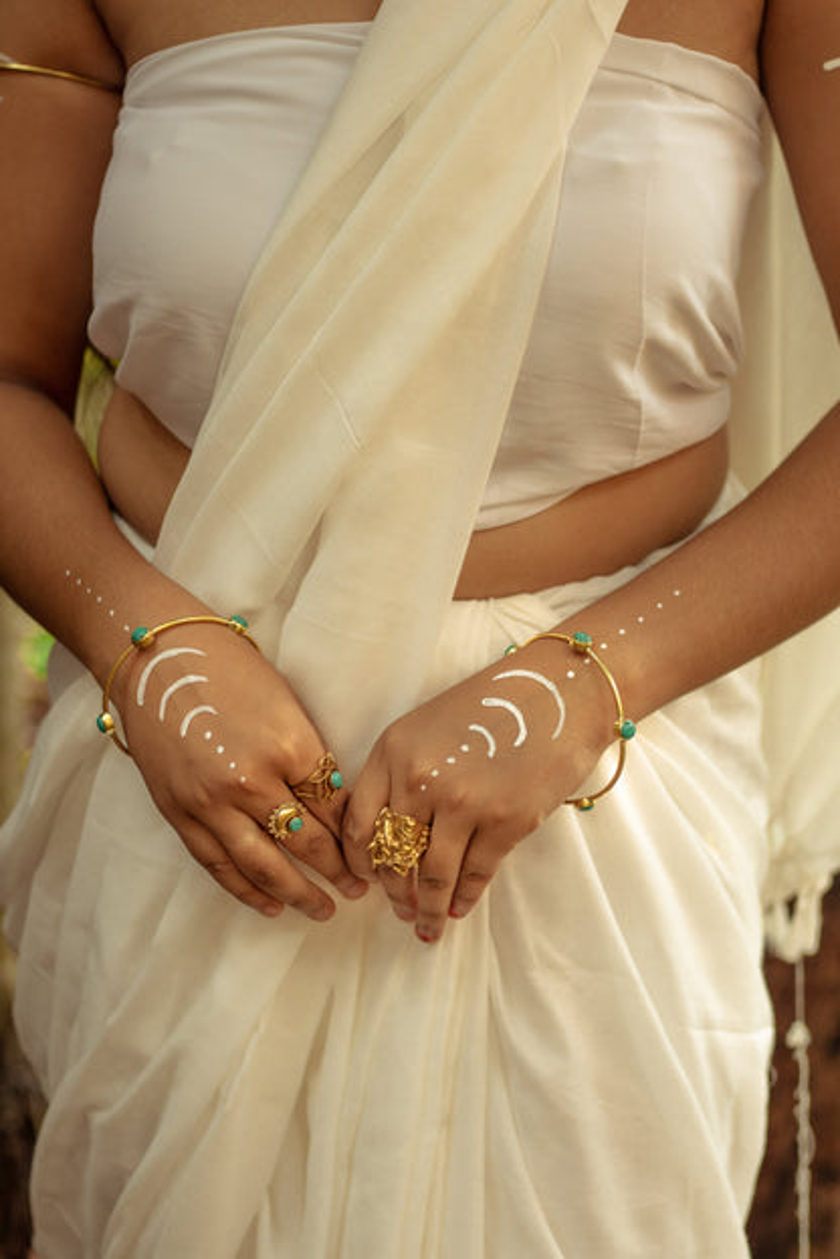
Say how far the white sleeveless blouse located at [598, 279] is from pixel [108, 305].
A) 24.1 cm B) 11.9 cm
A)
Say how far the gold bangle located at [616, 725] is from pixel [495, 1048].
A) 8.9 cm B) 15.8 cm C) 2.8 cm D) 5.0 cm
B)
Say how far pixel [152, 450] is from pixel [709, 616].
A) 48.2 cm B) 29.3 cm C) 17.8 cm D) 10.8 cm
B)
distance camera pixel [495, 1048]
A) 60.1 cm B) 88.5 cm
B)
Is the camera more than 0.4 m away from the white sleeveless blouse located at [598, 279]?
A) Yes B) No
A)
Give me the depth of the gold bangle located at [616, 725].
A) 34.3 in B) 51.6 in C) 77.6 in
A)
